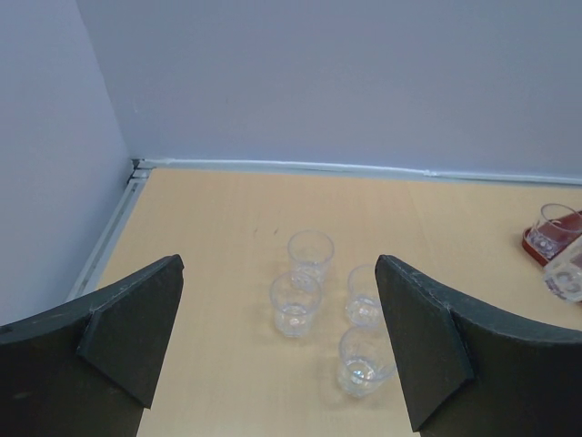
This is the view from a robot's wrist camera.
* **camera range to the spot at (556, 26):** 53.6 cm
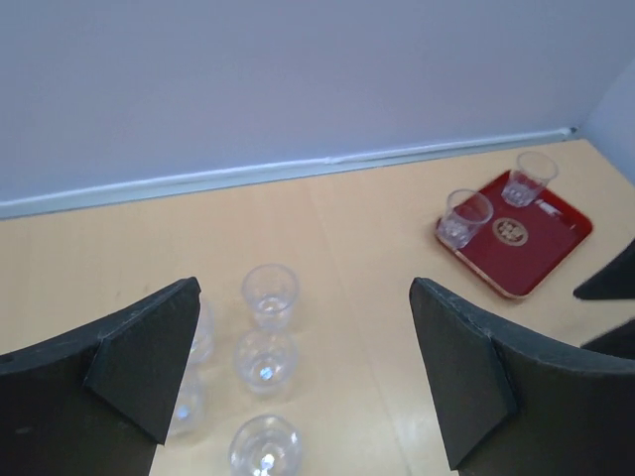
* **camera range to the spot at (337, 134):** 64.1 cm
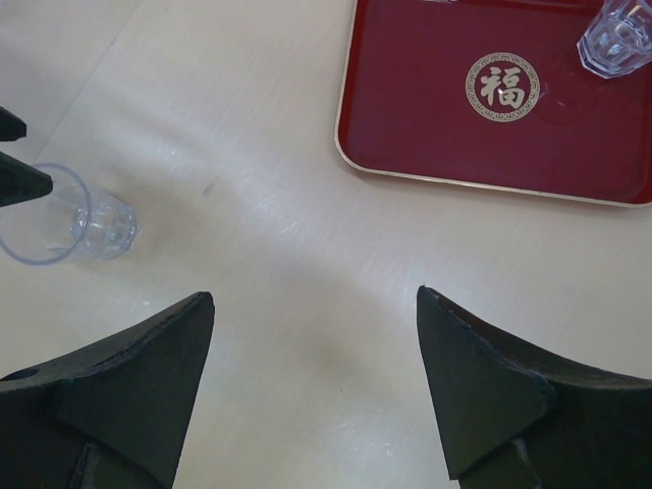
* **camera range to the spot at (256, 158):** 31.0 cm
